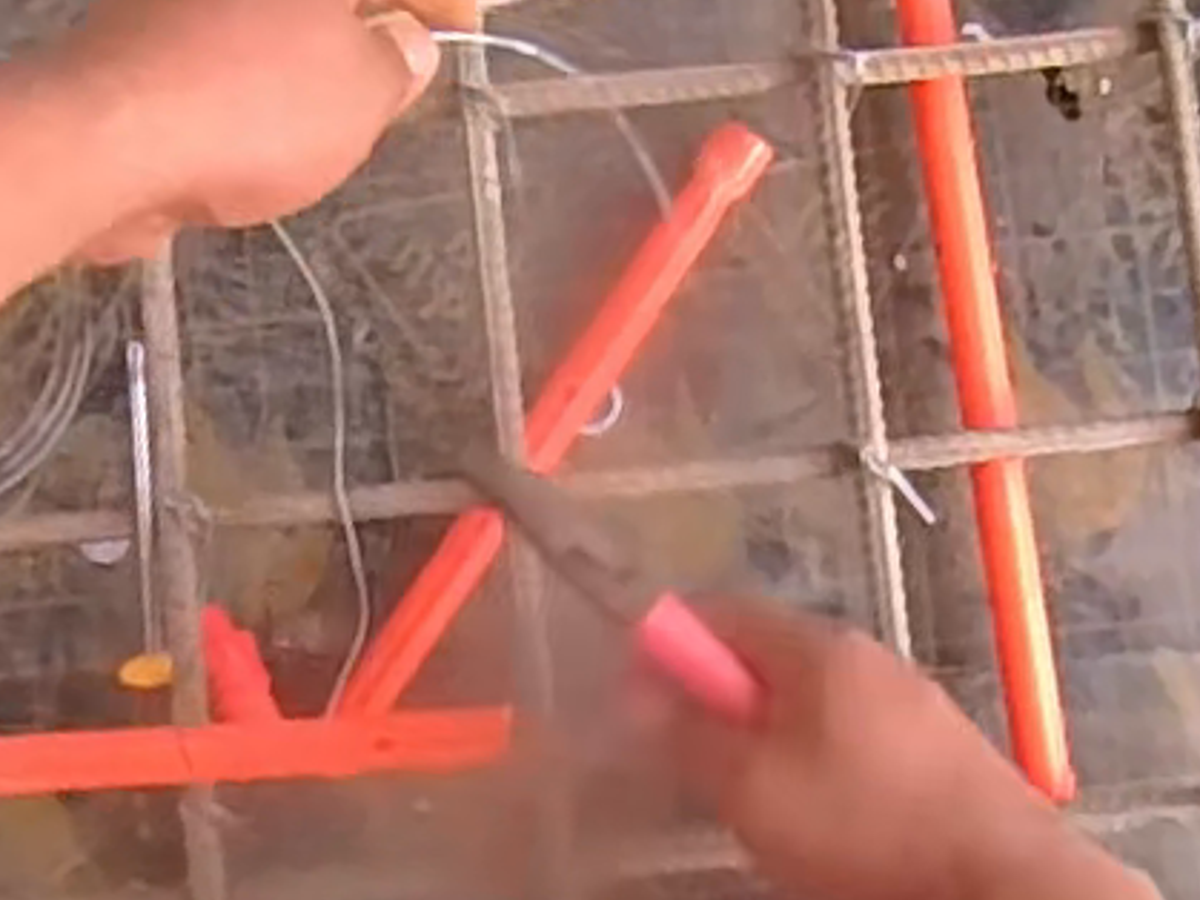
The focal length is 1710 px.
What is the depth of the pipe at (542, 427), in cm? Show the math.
Opposite edges: (748, 130), (361, 720)
Actual size ~ 28.7 cm
Size in the image = sqrt((748 - 361)**2 + (720 - 130)**2) = 706 px
Distance from the camera = focal length * actual size / size in the image = 1710 * 28.7 / 706 = 69.5 cm
